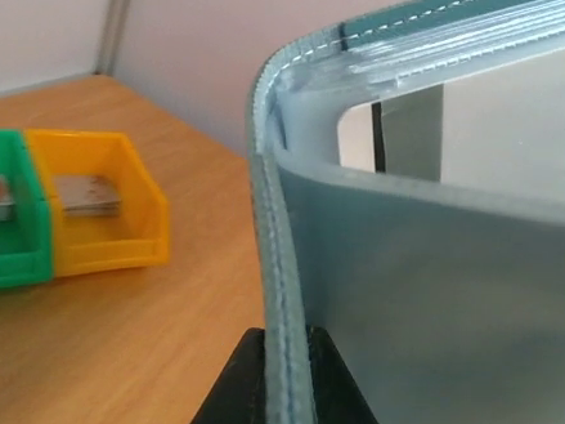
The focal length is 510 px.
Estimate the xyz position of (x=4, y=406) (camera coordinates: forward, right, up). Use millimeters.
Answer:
(403, -218, -152)

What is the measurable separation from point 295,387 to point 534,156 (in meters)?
0.08

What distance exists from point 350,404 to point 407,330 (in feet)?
0.11

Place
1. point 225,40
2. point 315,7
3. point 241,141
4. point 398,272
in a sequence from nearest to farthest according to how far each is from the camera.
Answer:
point 398,272
point 315,7
point 225,40
point 241,141

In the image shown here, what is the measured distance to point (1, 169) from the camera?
55.9 centimetres

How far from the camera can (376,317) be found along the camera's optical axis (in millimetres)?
96

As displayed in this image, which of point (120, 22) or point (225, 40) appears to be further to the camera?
point (120, 22)

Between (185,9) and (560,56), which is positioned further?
(185,9)

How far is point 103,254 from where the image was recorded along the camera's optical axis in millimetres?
511

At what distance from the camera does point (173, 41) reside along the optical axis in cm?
85.7

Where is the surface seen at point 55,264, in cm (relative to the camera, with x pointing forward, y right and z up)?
(48.1, -21.5, -5.0)

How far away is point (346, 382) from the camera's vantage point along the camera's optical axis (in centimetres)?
7.3

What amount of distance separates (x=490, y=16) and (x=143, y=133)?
74.7cm

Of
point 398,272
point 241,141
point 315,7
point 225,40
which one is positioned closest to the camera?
point 398,272

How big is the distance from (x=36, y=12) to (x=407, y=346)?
81.8cm

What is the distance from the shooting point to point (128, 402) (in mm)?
443

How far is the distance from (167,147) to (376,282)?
28.95 inches

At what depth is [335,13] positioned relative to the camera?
73.0 cm

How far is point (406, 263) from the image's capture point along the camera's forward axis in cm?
8.6

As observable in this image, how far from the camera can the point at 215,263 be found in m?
0.62

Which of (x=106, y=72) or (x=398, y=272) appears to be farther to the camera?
(x=106, y=72)

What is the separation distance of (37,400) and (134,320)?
11.7cm

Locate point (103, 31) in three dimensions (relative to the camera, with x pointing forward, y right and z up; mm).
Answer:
(886, -324, 326)
